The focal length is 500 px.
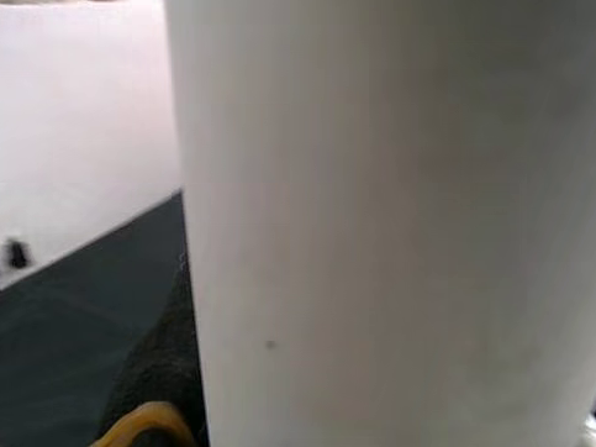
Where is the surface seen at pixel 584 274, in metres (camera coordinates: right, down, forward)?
(0.030, 0.005, 0.051)

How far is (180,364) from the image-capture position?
0.233 feet

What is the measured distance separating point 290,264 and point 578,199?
2.9 cm

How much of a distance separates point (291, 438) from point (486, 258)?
0.110 feet

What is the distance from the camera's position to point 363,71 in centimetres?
4.3

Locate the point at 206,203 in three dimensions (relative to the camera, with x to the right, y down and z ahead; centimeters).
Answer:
(-1.1, -0.2, 5.6)

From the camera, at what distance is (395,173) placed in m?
0.046

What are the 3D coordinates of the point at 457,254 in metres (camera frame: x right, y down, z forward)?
(0.015, 0.003, 0.048)

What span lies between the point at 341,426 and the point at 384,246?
25mm

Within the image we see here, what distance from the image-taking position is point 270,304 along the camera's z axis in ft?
0.181

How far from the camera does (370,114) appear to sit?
0.145 feet

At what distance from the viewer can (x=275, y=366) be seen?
2.29 inches

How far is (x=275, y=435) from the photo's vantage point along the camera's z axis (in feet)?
0.206

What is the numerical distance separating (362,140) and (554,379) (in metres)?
0.037

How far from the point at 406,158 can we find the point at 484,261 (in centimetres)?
1.3

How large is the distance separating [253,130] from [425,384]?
0.033m

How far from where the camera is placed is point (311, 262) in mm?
51

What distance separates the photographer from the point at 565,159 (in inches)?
1.78
